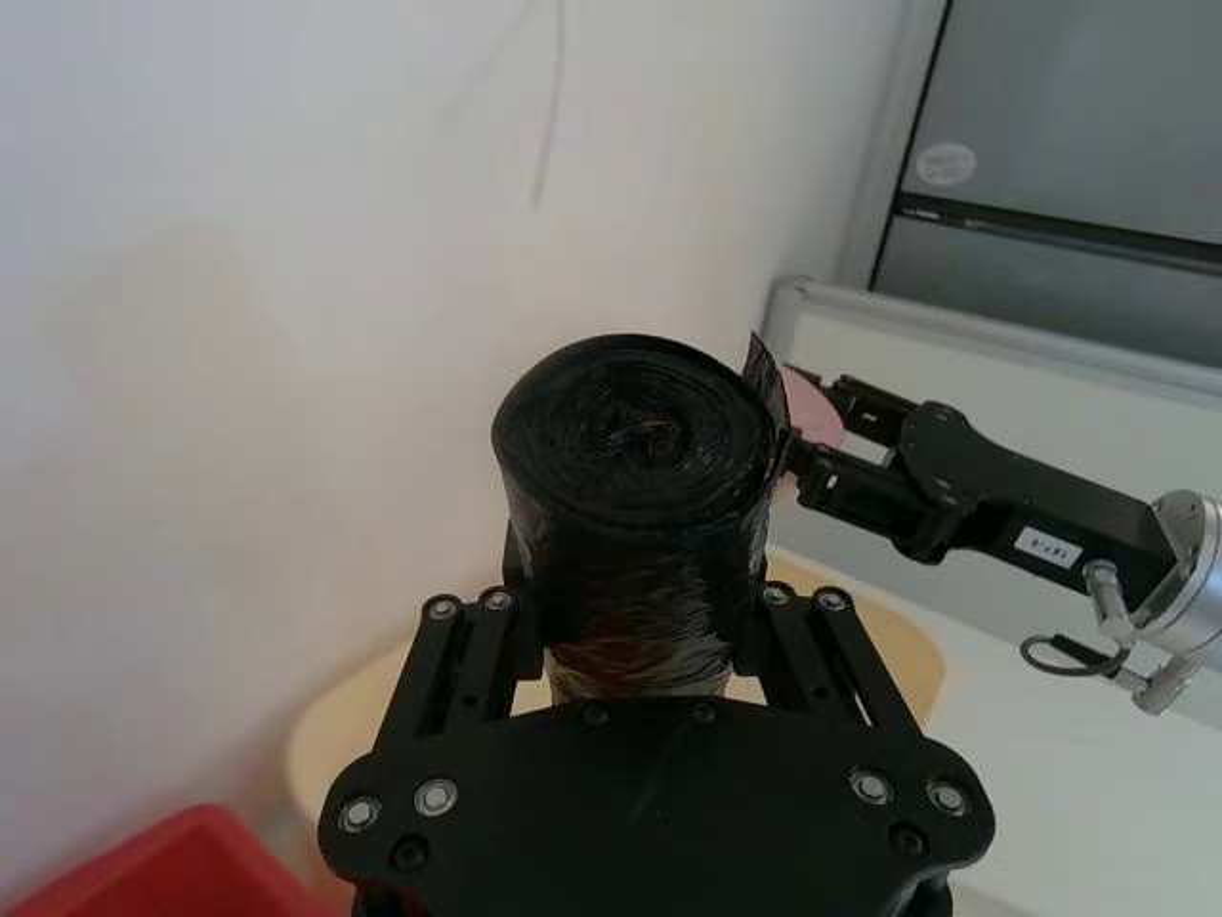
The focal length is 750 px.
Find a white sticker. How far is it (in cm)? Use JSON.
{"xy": [1045, 543], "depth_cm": 25.3}
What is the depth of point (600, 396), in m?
0.137
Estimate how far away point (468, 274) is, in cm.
36.2
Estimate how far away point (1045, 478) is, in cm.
26.6
